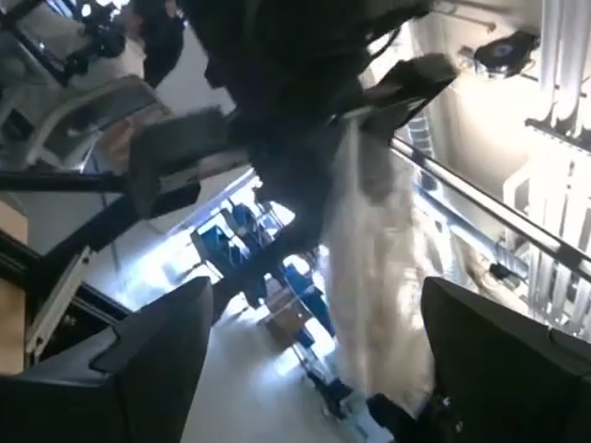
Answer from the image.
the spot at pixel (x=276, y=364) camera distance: 4.54 meters
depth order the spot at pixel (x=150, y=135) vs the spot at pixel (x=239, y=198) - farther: the spot at pixel (x=239, y=198)
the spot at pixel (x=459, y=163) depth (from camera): 3.86 meters
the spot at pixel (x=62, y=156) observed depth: 1.91 meters
